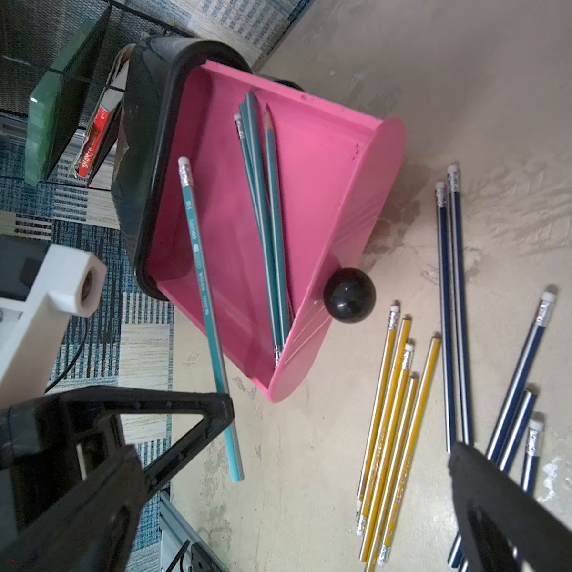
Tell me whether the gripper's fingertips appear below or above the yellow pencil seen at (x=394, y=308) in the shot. Below.
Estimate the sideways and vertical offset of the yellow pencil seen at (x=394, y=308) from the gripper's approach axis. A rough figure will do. 8 centimetres right; 5 centimetres down.
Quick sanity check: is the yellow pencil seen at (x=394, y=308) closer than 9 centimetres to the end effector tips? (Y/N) N.
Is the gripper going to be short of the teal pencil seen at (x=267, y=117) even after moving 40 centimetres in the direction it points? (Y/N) N.
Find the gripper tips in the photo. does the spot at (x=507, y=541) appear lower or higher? Lower.
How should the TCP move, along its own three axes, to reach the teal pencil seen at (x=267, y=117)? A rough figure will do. 2 centimetres left; 8 centimetres up; 19 centimetres forward.
